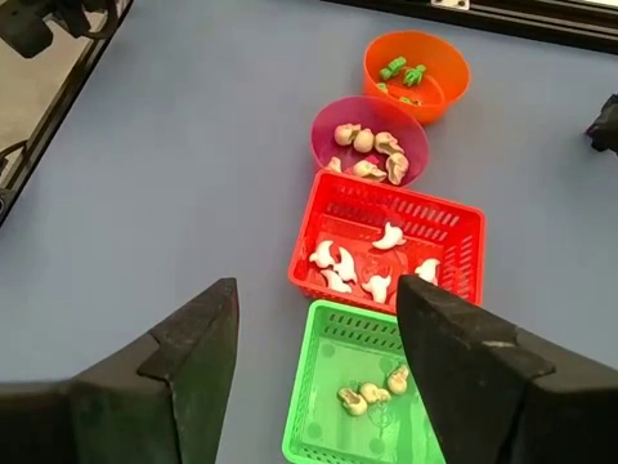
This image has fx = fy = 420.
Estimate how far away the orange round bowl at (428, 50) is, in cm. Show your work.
Physical size ≈ 11.9 cm
Opposite edges: (367, 48), (461, 96)
Apparent size = √((461 − 367)² + (96 − 48)²) = 106 px
Distance = focal length × physical size ÷ apparent size = 420 × 11.9 ÷ 106 = 47.2 cm
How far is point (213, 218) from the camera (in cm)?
41.2
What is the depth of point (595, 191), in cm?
44.9
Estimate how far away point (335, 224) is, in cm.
41.0
